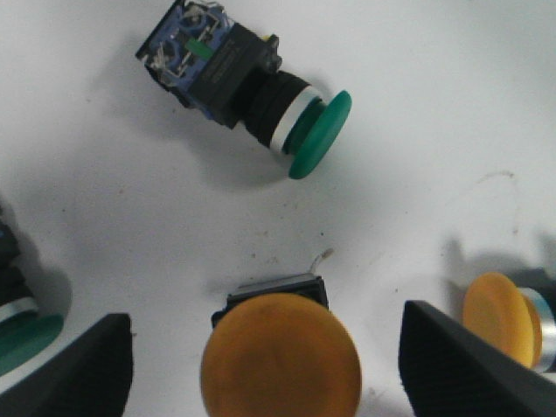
### Is the surface at (97, 38) nearer to the point the photo was taken from than the upright yellow button seen at (279, 359)?
no

### Taking depth into account, what's the distance between the surface at (419, 205) and the upright yellow button seen at (279, 359)? (Unit: mm) Leave out the unit.
107

### Is the surface at (342, 254) at less than 100 millimeters from the camera?
no

### how far between the surface at (93, 399) and the surface at (342, 254)
(Unit: mm) Leave out the unit.
121

### Compute the depth of the surface at (274, 40) in camera coordinates. (Unit: mm) Leave out the unit.
160

### What distance separates the surface at (118, 337) from the camera? (Unit: mm) Leave out the unit.
93

### Estimate how far the surface at (97, 38) lies from the surface at (198, 158) in the physical scene. (Unit: mm) Leave out the unit.
71

### Could you figure out which of the surface at (198, 158) and the surface at (93, 399) is farther away?
surface at (198, 158)

